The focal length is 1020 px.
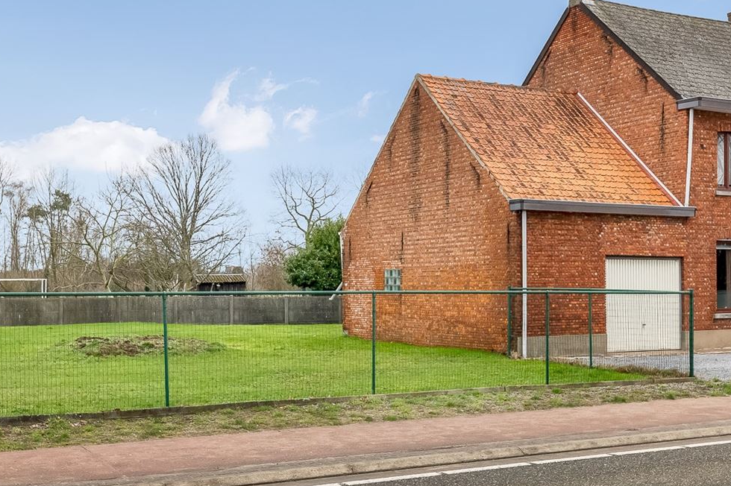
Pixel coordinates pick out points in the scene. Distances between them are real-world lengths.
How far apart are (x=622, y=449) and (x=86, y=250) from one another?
46.5 m

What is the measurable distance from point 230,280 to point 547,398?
45757 millimetres

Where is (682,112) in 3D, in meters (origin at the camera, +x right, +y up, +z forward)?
(8.03, 3.32, 25.64)

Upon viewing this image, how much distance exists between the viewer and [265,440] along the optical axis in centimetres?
1165

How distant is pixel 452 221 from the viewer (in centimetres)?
2462

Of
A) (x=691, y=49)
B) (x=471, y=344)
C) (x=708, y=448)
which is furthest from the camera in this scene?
(x=691, y=49)

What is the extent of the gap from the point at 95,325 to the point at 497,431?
58.4 feet

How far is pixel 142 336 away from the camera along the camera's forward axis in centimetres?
2295

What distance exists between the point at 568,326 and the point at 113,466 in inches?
568

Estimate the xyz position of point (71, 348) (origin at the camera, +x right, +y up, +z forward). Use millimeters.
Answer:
(-6250, -2232, 21846)

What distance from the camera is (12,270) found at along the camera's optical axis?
58.2 metres

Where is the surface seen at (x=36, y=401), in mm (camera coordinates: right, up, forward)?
(-4561, -2183, 14255)

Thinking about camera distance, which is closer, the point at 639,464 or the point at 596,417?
the point at 639,464

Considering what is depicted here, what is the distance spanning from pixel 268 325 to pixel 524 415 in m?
22.7

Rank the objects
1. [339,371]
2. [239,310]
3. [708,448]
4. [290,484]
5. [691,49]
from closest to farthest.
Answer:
[290,484] → [708,448] → [339,371] → [691,49] → [239,310]

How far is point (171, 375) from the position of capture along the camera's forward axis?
59.8 feet

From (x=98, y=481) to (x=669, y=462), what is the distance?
5765 millimetres

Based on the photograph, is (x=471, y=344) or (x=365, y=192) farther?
(x=365, y=192)

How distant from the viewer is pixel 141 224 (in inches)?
2125

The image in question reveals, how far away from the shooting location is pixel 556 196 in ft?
76.0

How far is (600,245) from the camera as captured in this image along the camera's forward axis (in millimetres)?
23736

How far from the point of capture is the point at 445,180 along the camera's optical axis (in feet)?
81.5

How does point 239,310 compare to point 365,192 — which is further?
point 239,310
